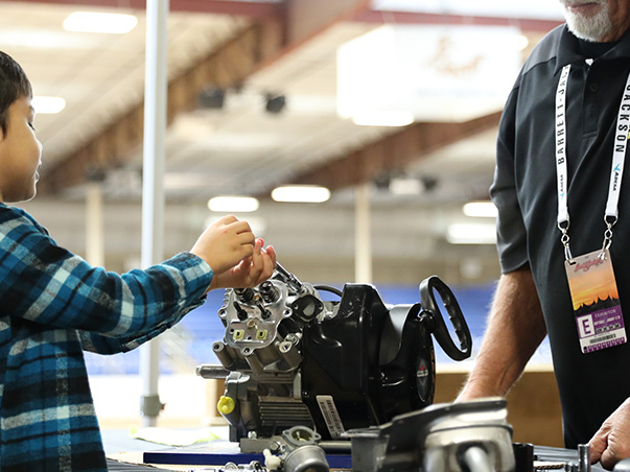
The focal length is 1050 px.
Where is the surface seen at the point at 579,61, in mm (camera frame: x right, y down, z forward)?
(485, -321, 1937)

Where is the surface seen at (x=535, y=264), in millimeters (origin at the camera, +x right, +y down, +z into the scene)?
(413, 54, 1972)

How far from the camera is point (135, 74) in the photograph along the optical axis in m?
12.2

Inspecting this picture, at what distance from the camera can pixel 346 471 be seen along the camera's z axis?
57.9 inches

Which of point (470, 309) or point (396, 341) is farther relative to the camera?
point (470, 309)

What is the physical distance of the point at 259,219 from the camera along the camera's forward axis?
74.2 feet

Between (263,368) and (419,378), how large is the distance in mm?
233

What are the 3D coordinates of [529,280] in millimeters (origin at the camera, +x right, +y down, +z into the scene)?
(417, 87, 2051)

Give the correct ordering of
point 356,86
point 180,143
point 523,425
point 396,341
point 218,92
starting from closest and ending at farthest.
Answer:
point 396,341
point 523,425
point 356,86
point 218,92
point 180,143

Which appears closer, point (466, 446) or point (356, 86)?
point (466, 446)

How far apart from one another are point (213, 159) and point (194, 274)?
652 inches

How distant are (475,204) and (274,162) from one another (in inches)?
251

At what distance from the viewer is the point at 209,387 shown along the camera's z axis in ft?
11.2

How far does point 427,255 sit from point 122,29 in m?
15.3

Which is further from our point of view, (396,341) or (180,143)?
(180,143)

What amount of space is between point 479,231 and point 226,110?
11975mm

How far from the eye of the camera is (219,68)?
11.2 metres

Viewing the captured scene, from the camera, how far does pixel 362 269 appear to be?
20640 millimetres

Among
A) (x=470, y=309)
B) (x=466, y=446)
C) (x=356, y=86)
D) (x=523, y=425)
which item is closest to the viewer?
(x=466, y=446)

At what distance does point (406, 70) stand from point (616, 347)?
226 inches

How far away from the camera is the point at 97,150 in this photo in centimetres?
1629

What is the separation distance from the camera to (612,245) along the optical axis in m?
1.80

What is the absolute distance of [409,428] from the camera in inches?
46.6
